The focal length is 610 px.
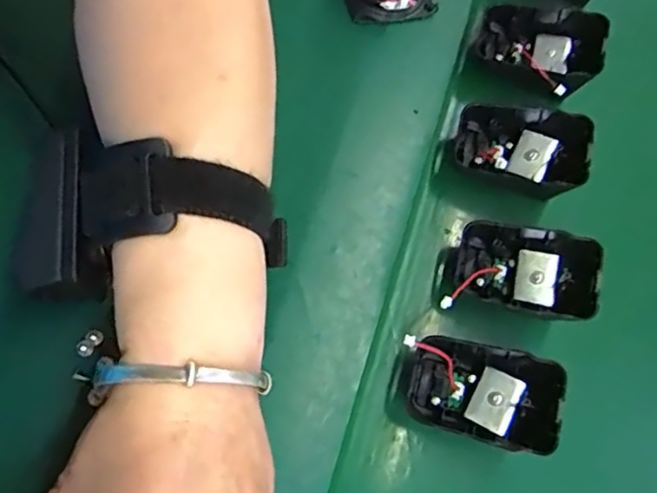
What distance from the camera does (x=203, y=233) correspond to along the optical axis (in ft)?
0.712

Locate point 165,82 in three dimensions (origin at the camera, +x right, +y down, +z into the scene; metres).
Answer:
(-0.059, -0.059, 0.222)

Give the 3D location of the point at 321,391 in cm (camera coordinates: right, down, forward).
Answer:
(-0.3, 6.9, 29.2)

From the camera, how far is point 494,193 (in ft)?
1.171

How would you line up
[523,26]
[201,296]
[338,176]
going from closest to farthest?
[201,296] → [338,176] → [523,26]

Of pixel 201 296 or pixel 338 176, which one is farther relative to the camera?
pixel 338 176

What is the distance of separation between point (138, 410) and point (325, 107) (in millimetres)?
194

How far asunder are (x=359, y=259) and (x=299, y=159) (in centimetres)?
6.2

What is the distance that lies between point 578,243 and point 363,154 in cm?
12.0

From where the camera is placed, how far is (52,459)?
0.885 ft

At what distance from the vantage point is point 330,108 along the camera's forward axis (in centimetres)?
33.3

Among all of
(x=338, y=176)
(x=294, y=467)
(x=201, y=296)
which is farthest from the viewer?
(x=338, y=176)

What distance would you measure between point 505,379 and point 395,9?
21.5cm

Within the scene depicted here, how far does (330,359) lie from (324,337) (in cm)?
1.1

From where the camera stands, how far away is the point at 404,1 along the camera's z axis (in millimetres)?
347

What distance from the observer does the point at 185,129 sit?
0.222 metres

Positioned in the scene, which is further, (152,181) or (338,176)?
(338,176)

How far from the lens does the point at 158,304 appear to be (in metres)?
0.213

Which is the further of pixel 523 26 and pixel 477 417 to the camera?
pixel 523 26

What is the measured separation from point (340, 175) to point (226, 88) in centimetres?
10.9

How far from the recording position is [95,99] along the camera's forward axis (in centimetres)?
24.5

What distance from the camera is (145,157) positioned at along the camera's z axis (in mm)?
217

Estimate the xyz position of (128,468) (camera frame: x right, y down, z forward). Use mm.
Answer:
(-65, 72, 198)
